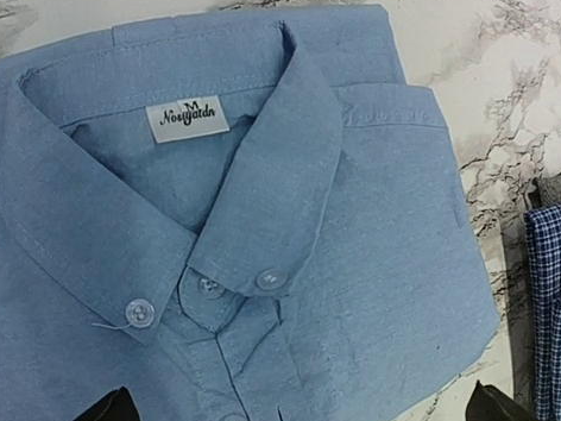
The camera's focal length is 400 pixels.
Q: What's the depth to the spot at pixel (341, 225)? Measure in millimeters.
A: 183 millimeters.
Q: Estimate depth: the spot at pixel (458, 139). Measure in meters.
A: 0.248 meters.
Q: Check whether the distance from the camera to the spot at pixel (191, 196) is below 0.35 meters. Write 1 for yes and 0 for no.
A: 1
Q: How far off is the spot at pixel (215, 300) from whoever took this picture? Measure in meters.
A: 0.166 meters.
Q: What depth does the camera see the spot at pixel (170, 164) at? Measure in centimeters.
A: 16.6 centimeters.
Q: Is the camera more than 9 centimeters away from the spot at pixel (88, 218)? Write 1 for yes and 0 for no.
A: 1
